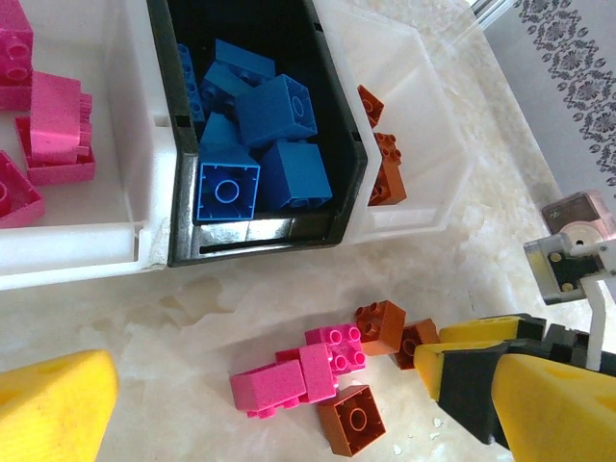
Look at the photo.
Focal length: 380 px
- the white container seen at (103,226) lateral offset relative to the gripper: 9.4 cm to the left.
- remaining stroke from the gripper tips to the orange-brown lego seen at (349,416): 9.1 cm.
- the blue brick seen at (294,177) along-axis offset from the gripper tips: 15.3 cm.
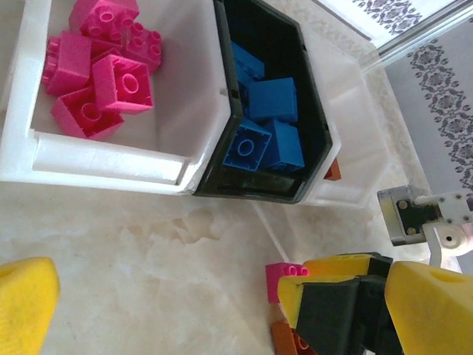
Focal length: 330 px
- the black container seen at (250,23) lateral offset relative to the gripper: 2.7 cm to the right.
- remaining stroke from the gripper tips to the orange-brown lego seen at (287,341): 9.8 cm.
- the black container seen at (250,23) along-axis offset from the gripper tips: 27.2 cm.
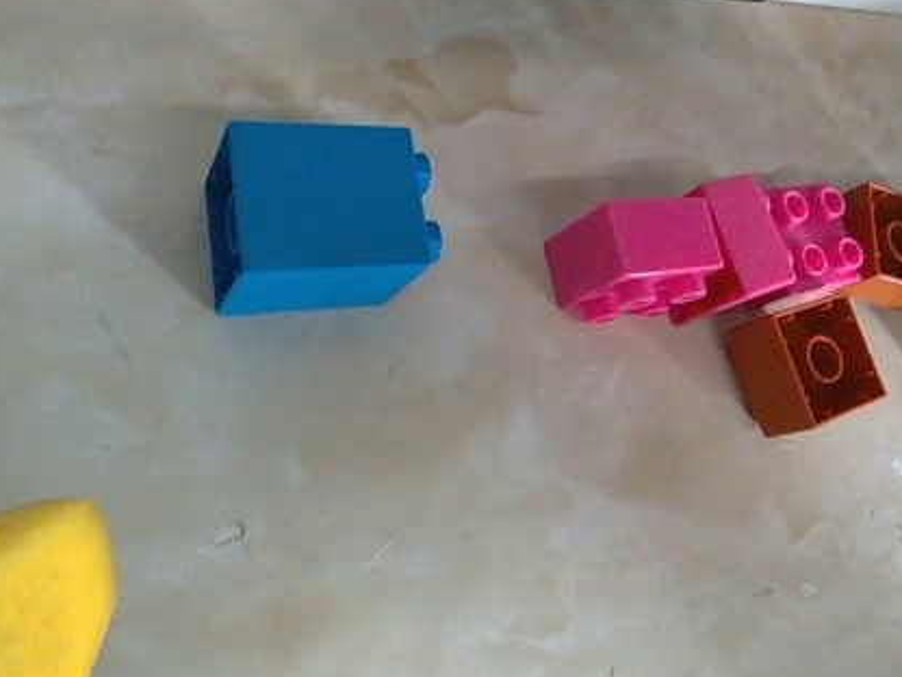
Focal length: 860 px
- the blue cube brick seen at (315,205) lateral offset relative to the gripper: 4.4 cm to the left.
- remaining stroke from the gripper tips to the magenta-pink lego seen at (638,254): 11.1 cm.
- the blue cube brick seen at (315,205) along-axis offset from the gripper tips: 8.5 cm.
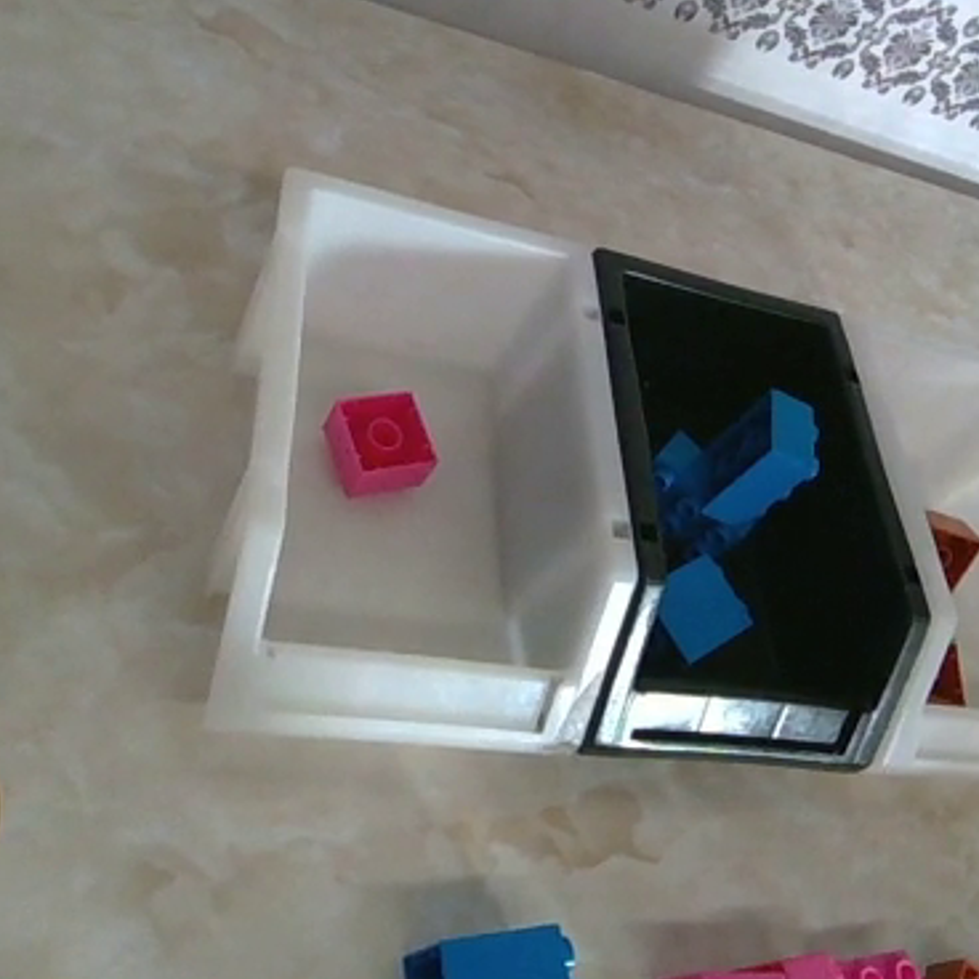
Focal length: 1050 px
- the black container seen at (831,674) lateral offset relative to the gripper: 12.3 cm to the right.
- remaining stroke from the gripper tips to the black container seen at (831,674): 24.2 cm.
